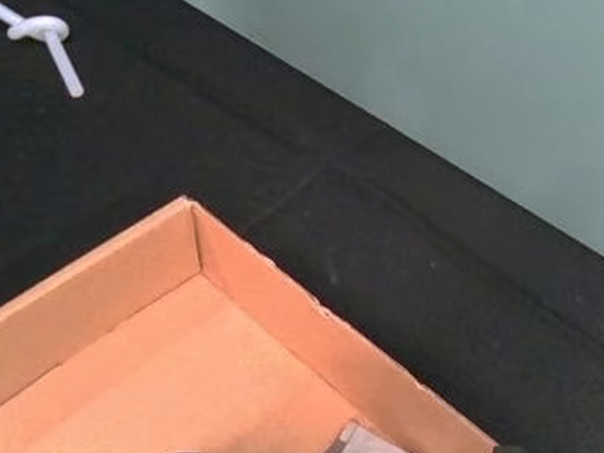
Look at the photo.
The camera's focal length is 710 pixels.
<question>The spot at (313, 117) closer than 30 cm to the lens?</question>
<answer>no</answer>
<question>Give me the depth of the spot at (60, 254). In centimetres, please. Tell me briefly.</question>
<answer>The distance from the camera to the spot at (60, 254) is 30 cm.</answer>
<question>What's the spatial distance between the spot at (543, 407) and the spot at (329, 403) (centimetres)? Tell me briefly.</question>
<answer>The distance separating the spot at (543, 407) and the spot at (329, 403) is roughly 8 cm.</answer>
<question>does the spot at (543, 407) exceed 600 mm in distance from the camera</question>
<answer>no</answer>
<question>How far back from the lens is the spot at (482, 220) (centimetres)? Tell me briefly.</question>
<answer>Measured from the camera, the spot at (482, 220) is 32 cm away.</answer>
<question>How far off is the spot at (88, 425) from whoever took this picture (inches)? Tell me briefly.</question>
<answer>The depth of the spot at (88, 425) is 10 in.</answer>
